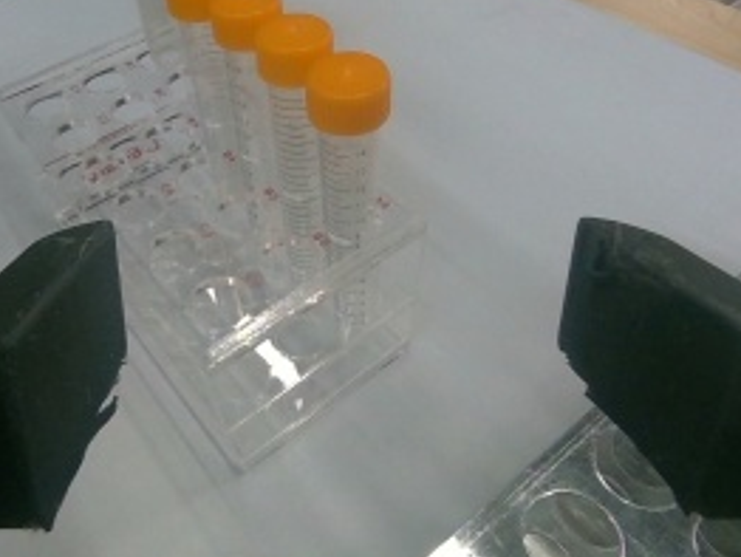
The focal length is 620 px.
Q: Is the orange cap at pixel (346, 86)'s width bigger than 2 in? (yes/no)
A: no
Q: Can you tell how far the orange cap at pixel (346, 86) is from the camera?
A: approx. 5.7 in
